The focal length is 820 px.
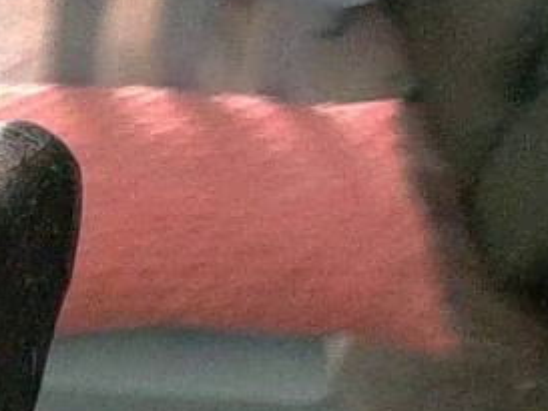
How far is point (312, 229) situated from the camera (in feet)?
2.10

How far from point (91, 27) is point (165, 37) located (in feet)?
0.22

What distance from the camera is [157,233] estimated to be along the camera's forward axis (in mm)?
610

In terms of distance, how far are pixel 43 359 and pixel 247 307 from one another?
20.81 inches

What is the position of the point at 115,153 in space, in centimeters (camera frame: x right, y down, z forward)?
(-12.5, -4.3, 64.4)

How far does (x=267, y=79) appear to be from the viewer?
75.3cm

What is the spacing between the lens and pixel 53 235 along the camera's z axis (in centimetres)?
9.3

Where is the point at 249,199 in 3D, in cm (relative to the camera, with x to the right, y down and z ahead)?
(-1.9, -0.6, 64.1)

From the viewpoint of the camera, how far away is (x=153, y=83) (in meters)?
0.75

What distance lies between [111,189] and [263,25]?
0.22 metres

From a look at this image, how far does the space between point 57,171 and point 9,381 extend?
25 millimetres

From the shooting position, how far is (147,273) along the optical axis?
0.60 metres

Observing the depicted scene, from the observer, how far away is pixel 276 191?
651 millimetres

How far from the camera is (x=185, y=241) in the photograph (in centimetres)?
61.3

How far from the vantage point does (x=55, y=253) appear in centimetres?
9.4

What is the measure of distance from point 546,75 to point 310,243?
1.554ft

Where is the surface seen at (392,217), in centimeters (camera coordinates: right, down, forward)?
(9.7, 0.8, 66.8)
